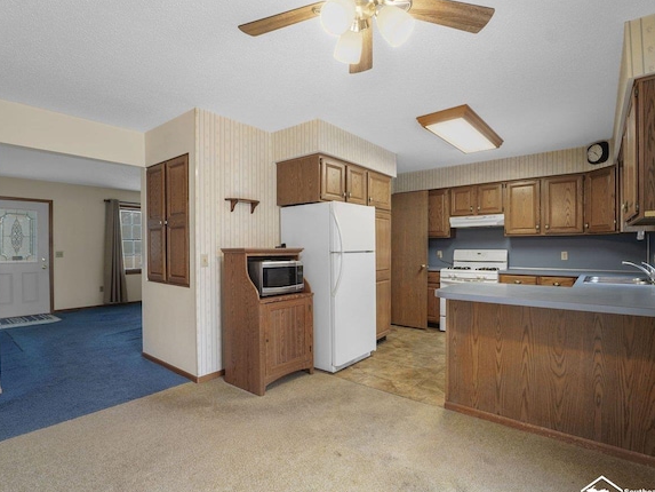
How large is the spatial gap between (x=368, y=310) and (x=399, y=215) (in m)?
2.14

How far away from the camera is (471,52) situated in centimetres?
221

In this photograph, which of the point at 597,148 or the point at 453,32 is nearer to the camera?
the point at 453,32

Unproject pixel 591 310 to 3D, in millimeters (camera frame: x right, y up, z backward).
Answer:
(1420, -349, -1904)

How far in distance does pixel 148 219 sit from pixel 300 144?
1.78 meters

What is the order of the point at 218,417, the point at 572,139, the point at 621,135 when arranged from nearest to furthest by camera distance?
1. the point at 218,417
2. the point at 621,135
3. the point at 572,139

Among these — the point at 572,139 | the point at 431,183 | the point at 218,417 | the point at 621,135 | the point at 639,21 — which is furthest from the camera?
the point at 431,183

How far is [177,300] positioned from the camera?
329cm

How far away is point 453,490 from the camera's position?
1.72 metres

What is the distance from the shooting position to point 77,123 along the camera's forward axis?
10.4 ft

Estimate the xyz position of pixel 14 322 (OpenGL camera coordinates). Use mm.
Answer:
(-4866, -1182, -5385)

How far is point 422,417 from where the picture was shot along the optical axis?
2.46 metres

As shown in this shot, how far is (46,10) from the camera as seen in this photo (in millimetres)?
1794

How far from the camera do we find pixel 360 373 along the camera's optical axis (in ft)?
11.0

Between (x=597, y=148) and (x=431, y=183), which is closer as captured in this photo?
(x=597, y=148)

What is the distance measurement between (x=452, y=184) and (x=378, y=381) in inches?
129

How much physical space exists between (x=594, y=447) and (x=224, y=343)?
9.15 feet

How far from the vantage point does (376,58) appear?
2276 mm

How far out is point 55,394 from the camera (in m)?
2.83

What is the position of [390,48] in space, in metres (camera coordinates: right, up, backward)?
(0.38, 1.20, -2.16)

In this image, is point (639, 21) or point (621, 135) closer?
point (639, 21)

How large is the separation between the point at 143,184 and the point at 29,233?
3.84 meters

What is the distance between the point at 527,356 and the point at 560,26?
1.95 meters
